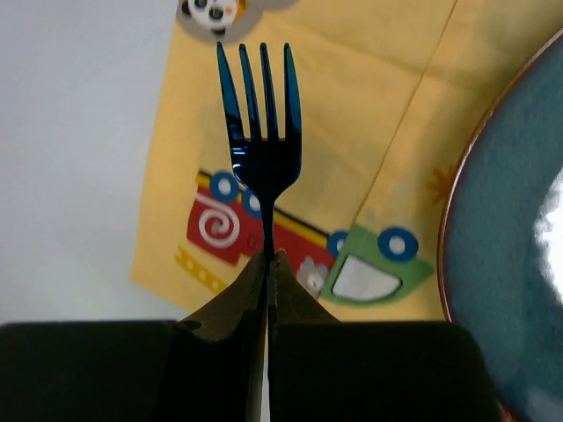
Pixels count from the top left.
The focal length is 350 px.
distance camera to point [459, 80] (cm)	15
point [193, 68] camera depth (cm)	19
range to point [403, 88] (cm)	15
